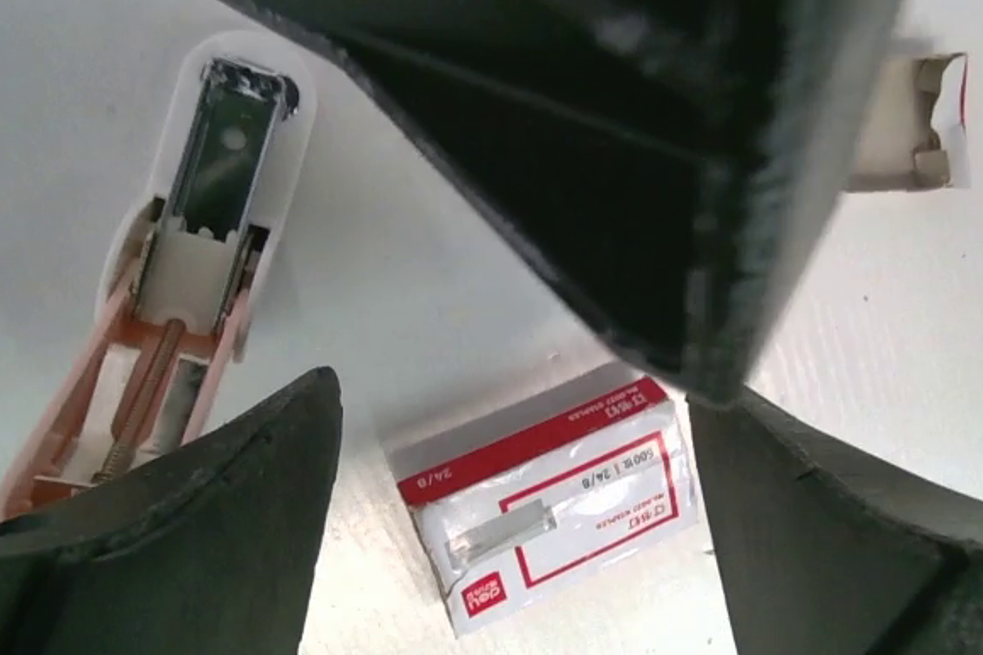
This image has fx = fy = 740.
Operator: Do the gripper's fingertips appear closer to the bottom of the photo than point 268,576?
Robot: No.
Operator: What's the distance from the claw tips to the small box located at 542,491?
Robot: 3.4 centimeters away.
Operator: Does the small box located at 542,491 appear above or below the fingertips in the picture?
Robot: In the picture, the small box located at 542,491 is below the fingertips.
